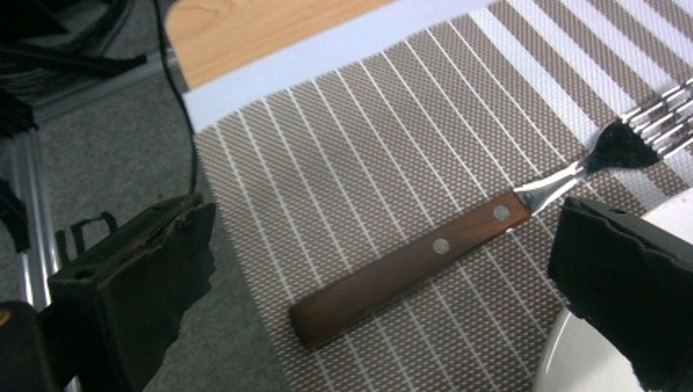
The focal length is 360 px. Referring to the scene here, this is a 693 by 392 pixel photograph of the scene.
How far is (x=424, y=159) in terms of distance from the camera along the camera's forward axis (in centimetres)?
15.4

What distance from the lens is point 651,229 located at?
70 millimetres

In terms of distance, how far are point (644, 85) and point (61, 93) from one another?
1.24 meters

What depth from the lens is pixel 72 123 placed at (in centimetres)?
94.4

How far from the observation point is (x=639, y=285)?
6.7cm

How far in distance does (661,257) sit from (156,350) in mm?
93

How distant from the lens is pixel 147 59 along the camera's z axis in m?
0.99

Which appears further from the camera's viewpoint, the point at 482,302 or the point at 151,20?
the point at 151,20

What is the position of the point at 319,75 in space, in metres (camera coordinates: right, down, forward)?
(-0.013, -0.059, 0.174)

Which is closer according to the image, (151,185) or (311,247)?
(311,247)

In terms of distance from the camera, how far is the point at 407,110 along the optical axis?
164 millimetres

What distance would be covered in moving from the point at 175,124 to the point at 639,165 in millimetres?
974

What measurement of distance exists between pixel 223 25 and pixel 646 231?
0.23 metres

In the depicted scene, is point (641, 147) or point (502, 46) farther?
point (502, 46)

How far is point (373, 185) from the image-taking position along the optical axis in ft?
0.50

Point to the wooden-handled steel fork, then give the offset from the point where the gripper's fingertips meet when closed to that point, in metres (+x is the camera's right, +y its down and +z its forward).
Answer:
(458, 245), offset (0.032, 0.011, 0.018)

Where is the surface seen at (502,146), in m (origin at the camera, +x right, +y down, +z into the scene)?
(0.068, -0.022, 0.154)

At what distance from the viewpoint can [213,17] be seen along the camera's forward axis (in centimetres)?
22.3

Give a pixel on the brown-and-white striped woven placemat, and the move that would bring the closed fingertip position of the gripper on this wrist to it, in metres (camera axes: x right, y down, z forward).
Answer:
[384,147], offset (0.007, -0.029, 0.044)
